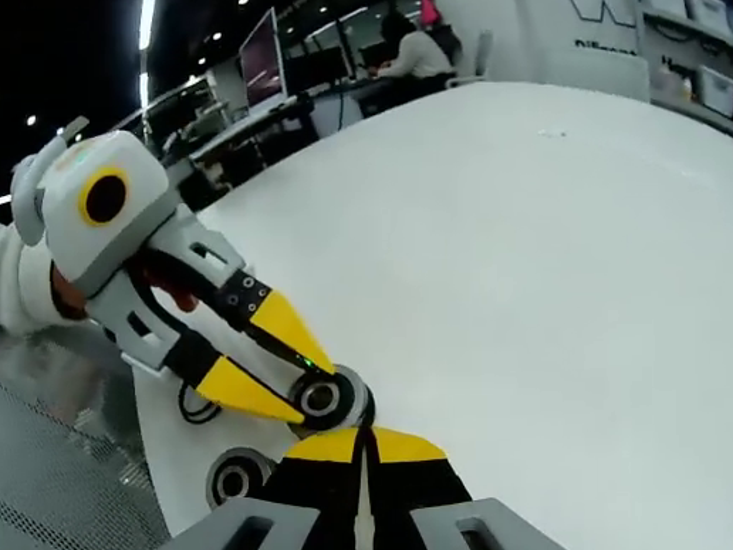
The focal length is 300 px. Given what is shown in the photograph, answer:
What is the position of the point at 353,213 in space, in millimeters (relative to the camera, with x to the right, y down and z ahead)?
(-14, -62, 300)

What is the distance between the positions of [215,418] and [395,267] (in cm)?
16.3

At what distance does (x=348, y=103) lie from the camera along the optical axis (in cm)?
187.7

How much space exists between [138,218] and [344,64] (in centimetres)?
299.6

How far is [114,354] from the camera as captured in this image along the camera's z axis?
0.771 ft

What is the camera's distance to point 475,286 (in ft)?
0.59

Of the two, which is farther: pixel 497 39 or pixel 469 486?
pixel 497 39

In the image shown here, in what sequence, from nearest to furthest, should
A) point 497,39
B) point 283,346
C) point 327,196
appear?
point 283,346 < point 327,196 < point 497,39

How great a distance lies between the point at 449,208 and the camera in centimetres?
26.0

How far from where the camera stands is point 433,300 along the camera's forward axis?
183mm

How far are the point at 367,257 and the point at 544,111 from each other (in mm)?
504

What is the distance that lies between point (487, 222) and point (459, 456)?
0.590 ft

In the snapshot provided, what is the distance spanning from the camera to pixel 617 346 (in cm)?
11.6

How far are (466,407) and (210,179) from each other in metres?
3.86

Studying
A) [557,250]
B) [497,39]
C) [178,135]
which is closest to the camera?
[557,250]

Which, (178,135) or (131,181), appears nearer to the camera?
(131,181)

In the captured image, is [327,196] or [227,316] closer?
[227,316]

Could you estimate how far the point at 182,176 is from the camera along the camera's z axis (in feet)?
9.66

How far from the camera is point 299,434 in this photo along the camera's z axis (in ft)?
0.41

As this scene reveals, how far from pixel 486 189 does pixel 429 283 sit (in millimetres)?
136

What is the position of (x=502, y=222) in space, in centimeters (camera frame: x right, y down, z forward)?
(10.9, -4.3, 22.3)

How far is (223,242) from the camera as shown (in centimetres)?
14.8

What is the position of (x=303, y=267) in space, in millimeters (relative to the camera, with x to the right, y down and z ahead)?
(-54, -6, 252)
